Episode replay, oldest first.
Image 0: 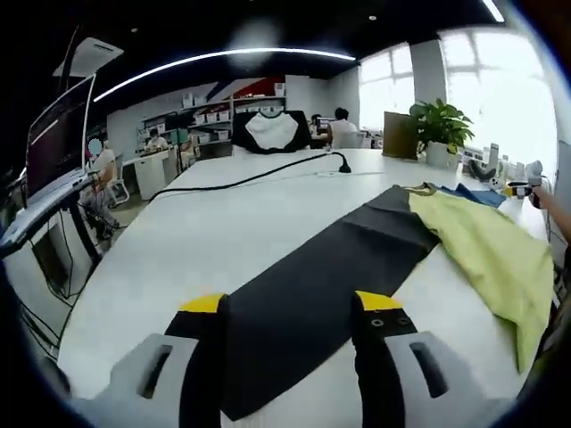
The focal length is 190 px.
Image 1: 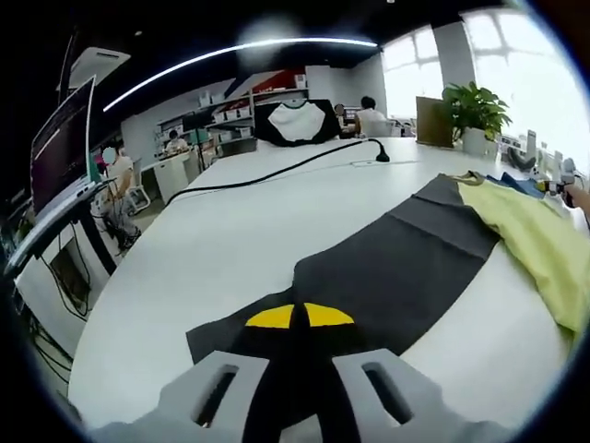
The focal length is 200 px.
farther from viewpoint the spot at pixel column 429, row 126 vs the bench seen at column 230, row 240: the spot at pixel column 429, row 126
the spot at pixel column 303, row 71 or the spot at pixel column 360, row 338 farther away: the spot at pixel column 303, row 71
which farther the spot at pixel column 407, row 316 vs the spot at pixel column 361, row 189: the spot at pixel column 361, row 189
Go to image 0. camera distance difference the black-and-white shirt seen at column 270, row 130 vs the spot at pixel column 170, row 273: 877 millimeters
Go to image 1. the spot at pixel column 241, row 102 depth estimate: 4230 millimeters
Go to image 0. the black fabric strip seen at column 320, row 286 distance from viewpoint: 154 millimeters
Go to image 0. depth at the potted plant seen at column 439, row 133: 651 millimeters
